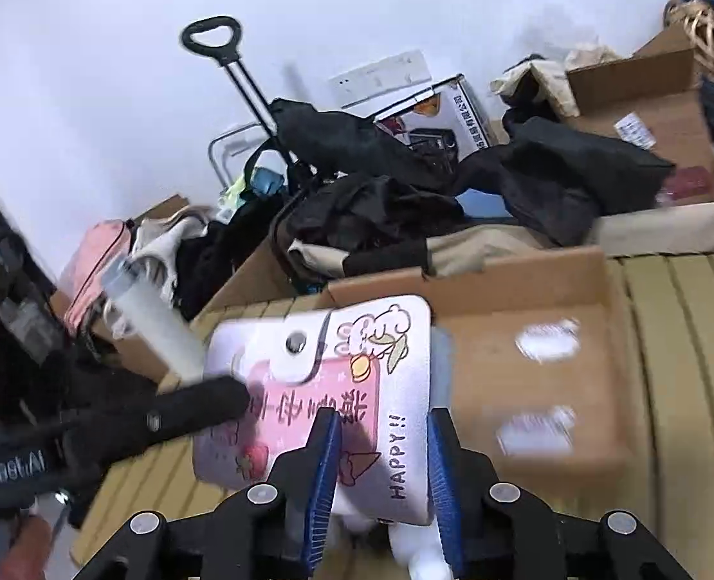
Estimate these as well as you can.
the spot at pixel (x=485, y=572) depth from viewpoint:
5.9 cm
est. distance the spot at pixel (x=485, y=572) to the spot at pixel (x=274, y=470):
5.4 cm
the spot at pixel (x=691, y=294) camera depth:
29.6 cm
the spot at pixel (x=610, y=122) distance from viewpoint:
44.8 cm
